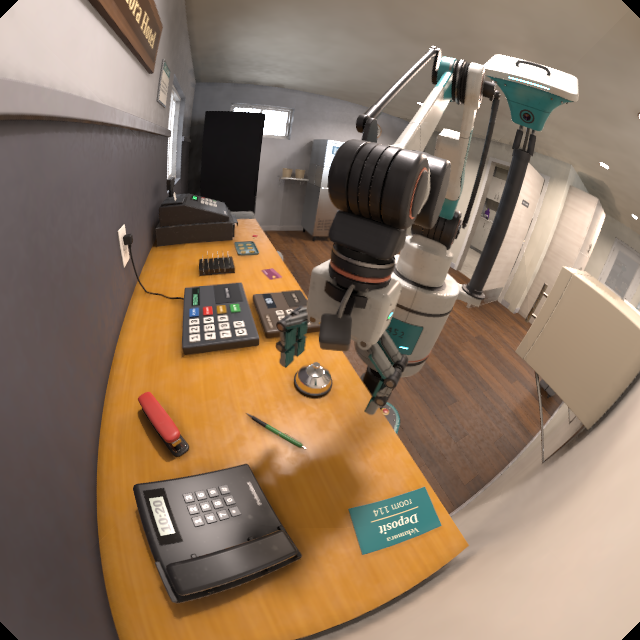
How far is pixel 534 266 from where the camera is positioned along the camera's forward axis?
2.85m

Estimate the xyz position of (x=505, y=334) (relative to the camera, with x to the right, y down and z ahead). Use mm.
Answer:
(2299, 180, 2726)

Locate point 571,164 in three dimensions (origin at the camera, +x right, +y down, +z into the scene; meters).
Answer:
(3.294, -2.037, 1.895)

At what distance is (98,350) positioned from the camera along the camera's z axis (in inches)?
17.79

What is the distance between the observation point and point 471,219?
372.4 centimetres

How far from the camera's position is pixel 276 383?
58.4cm

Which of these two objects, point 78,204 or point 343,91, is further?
point 343,91

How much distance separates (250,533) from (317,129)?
4.60 meters

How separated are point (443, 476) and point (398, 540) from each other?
125.3 cm

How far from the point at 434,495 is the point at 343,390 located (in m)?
0.31

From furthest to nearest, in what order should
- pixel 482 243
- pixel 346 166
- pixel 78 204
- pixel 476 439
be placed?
1. pixel 482 243
2. pixel 476 439
3. pixel 78 204
4. pixel 346 166

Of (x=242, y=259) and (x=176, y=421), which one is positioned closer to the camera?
(x=176, y=421)

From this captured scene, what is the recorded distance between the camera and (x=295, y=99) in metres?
3.03

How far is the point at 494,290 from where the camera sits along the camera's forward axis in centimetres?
323.1

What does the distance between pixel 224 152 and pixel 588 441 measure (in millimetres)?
3486

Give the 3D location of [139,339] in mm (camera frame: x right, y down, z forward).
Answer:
(-493, 53, 606)

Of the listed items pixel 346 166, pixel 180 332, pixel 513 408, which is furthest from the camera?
pixel 513 408

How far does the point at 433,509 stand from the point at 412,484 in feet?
0.22

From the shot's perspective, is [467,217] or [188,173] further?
[188,173]

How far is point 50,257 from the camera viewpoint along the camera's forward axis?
0.868ft

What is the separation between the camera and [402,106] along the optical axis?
2863mm

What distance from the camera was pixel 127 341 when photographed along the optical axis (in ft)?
1.94

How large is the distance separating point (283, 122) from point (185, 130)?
2.84 meters
